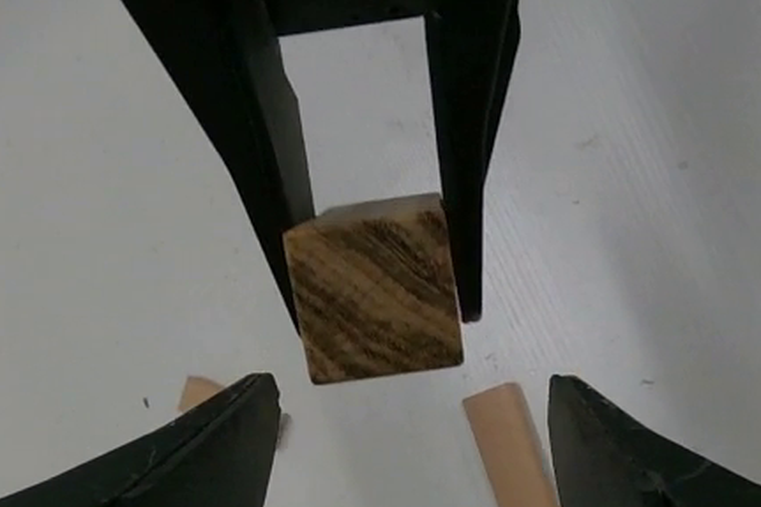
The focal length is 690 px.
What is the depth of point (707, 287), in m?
0.369
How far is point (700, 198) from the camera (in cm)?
37.3
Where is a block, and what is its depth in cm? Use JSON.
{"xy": [368, 264], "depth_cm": 13.0}
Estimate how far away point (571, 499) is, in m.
0.130
